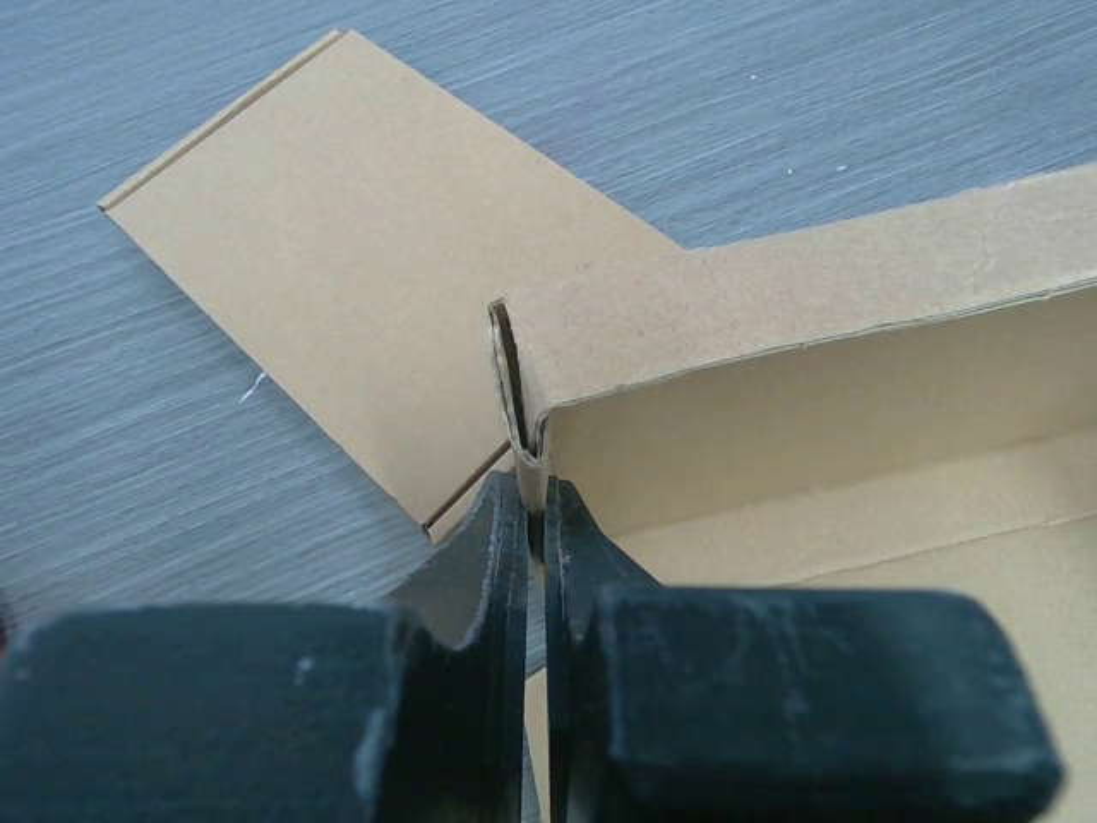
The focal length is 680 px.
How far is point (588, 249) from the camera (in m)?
0.240
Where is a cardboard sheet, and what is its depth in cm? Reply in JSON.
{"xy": [345, 218], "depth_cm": 25.4}
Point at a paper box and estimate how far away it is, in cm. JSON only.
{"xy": [931, 472], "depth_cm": 22.5}
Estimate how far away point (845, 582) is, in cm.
21.3
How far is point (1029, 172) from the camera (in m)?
0.276
